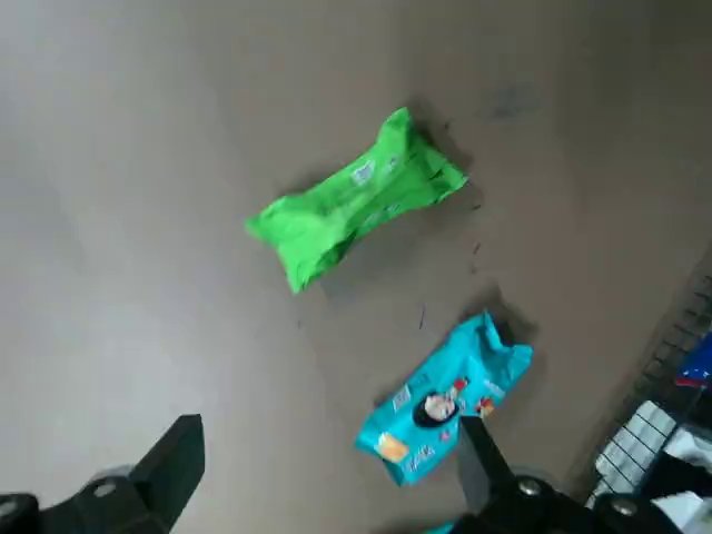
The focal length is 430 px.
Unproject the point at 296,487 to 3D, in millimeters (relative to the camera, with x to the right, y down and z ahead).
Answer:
(-47, 169, 330)

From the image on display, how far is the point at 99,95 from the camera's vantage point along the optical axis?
0.268 metres

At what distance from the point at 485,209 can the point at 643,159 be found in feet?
0.355

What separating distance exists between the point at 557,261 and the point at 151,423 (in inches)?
12.38

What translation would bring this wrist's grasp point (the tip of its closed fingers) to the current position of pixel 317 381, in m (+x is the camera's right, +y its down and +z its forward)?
(-0.020, 0.027, 0.156)

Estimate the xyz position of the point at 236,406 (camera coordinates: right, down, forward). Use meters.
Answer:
(-0.089, 0.101, 0.315)

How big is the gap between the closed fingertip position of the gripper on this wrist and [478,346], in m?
0.147

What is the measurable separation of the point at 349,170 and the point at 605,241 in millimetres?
181

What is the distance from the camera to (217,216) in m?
0.286

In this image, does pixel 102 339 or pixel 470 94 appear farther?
pixel 102 339

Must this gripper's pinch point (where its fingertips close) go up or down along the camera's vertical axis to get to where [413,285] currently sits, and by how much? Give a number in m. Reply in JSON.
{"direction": "up", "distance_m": 0.043}

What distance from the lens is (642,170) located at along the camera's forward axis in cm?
28.3

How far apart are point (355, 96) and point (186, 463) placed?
227 millimetres

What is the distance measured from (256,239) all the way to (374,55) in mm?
140

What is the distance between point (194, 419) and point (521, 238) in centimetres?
23.7

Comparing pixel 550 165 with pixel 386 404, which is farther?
pixel 386 404

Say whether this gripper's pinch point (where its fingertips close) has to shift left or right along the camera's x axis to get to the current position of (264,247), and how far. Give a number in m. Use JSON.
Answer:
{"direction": "left", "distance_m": 0.054}

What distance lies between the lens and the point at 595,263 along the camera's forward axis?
29.6 centimetres

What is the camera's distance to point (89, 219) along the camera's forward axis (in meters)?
0.284

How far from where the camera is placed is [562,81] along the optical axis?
271 millimetres

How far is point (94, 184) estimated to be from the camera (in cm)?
27.9

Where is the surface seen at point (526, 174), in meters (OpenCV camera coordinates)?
(0.111, -0.062, 0.283)

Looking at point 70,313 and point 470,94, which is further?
point 70,313

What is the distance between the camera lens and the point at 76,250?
28.8cm

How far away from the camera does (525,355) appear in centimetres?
28.8
